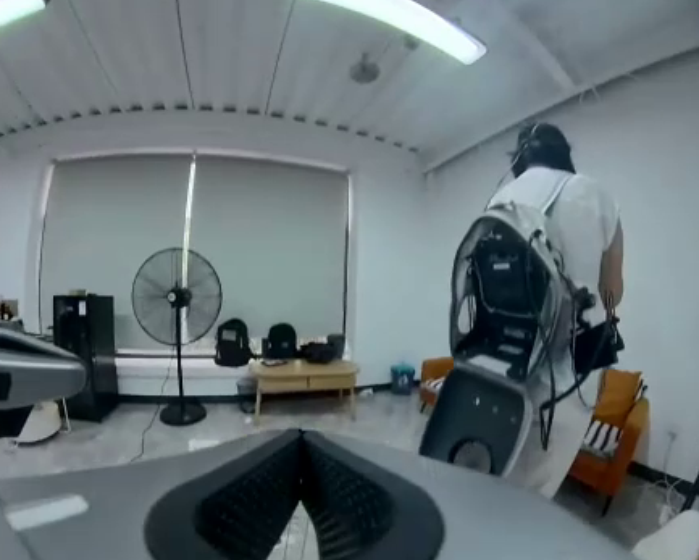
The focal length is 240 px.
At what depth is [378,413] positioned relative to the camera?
2.048 m

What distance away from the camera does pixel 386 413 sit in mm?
2047

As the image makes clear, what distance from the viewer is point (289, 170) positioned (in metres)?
2.524

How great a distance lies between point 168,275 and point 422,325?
267.0 cm

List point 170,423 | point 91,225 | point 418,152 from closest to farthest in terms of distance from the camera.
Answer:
point 170,423
point 91,225
point 418,152

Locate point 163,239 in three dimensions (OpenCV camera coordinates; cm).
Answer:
(-176.3, -44.8, 194.8)

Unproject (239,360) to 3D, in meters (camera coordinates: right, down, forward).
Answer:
(-0.997, 0.733, 1.993)

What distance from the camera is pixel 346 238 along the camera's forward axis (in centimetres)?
276.0

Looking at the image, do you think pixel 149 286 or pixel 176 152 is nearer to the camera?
pixel 149 286

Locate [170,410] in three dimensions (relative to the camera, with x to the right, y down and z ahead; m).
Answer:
(-1.500, 1.092, 1.527)

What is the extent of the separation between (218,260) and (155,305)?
2.566ft

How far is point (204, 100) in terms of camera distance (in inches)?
70.52

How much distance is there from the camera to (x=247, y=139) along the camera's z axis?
217.6 cm

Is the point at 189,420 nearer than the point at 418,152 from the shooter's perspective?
Yes

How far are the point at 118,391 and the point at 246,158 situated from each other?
2.669m

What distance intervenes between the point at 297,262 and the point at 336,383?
4.251 ft

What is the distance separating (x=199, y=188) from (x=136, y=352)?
178.5 cm

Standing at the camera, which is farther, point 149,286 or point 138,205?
point 138,205

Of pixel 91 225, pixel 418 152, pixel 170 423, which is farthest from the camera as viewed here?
pixel 418 152

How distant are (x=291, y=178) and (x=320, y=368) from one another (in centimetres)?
198.2

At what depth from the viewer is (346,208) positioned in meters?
2.780

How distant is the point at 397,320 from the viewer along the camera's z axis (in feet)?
8.955

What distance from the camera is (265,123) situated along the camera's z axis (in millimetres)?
2188
